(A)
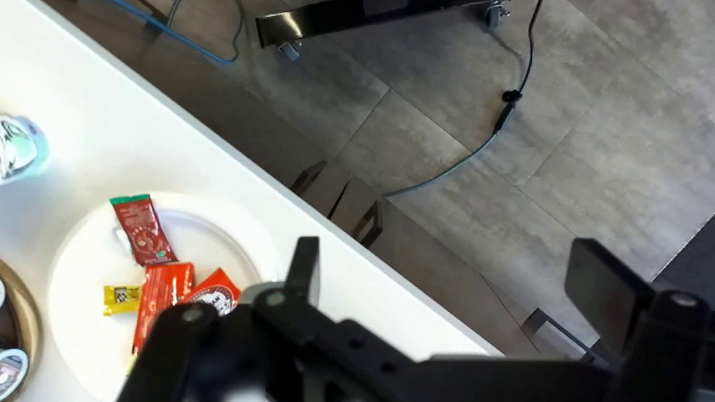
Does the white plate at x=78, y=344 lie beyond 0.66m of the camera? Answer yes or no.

No

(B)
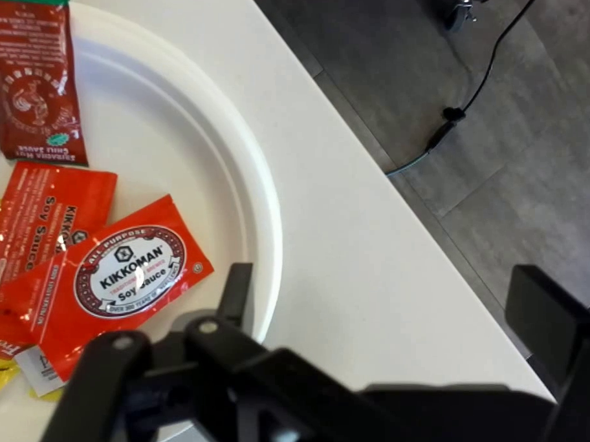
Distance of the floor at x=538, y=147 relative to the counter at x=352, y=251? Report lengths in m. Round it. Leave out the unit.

1.1

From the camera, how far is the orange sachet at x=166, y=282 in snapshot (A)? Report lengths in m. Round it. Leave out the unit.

0.4

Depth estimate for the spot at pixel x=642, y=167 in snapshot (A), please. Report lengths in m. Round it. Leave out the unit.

1.3

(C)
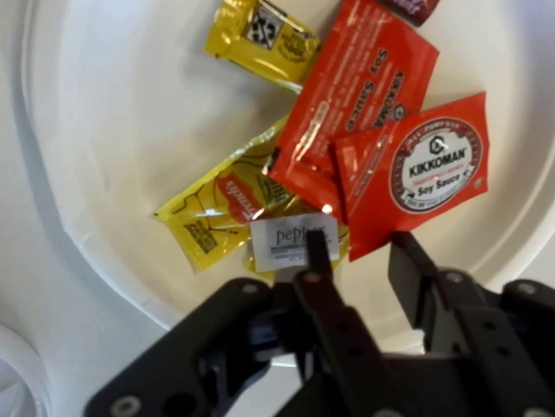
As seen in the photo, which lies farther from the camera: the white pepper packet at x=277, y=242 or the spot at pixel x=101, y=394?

white pepper packet at x=277, y=242

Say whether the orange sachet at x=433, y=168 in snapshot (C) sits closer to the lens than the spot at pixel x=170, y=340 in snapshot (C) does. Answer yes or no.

No

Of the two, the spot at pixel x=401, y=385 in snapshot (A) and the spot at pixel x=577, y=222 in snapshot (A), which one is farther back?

spot at pixel x=577, y=222 in snapshot (A)

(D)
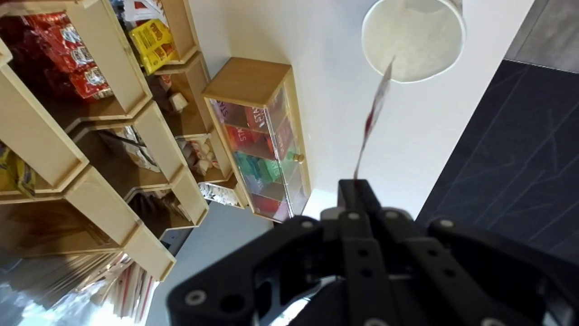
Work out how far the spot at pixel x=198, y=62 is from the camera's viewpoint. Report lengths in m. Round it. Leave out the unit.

0.6

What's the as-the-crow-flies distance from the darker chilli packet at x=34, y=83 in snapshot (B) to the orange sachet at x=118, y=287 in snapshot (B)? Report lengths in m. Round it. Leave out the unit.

0.1

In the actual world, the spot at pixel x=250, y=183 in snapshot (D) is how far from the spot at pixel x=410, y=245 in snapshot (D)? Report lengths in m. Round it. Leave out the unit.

0.5

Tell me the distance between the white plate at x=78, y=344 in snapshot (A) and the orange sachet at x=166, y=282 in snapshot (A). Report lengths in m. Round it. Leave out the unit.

0.1

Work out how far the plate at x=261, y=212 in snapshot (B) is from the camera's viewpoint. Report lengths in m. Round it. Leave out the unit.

0.2

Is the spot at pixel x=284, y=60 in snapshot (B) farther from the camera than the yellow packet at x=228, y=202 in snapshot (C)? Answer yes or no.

Yes

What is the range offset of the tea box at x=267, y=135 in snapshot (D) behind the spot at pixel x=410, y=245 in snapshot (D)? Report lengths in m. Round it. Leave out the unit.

0.4

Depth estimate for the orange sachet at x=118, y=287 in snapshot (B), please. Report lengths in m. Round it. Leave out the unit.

0.2

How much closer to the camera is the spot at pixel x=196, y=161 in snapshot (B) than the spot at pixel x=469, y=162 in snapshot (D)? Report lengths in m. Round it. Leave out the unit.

1.3

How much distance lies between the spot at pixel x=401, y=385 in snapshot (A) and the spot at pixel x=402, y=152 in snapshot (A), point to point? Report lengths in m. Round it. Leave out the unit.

1.2

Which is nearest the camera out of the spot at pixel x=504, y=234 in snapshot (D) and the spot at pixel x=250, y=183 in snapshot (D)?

spot at pixel x=250, y=183 in snapshot (D)

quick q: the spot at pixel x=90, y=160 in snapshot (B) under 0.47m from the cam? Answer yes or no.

Yes

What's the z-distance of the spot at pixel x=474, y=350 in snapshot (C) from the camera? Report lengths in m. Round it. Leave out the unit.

0.1

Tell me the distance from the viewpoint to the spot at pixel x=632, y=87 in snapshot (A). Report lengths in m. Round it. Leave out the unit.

1.2

